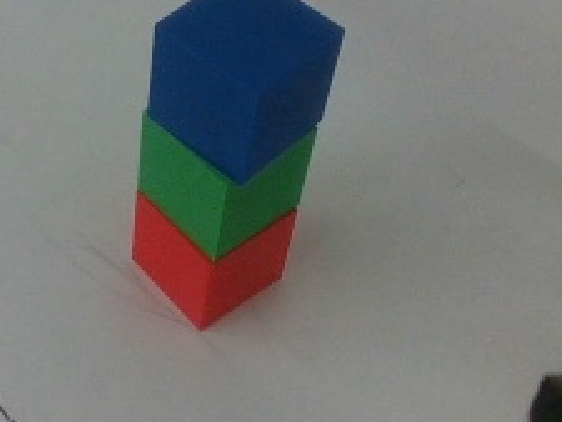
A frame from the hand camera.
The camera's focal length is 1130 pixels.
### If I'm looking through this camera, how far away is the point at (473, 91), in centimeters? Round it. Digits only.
63

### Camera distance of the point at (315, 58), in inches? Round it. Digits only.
16

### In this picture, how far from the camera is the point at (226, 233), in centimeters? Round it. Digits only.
46

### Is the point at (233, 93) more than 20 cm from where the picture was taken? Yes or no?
Yes

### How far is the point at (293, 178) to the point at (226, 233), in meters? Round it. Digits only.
0.04

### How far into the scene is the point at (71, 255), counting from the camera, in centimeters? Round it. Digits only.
51

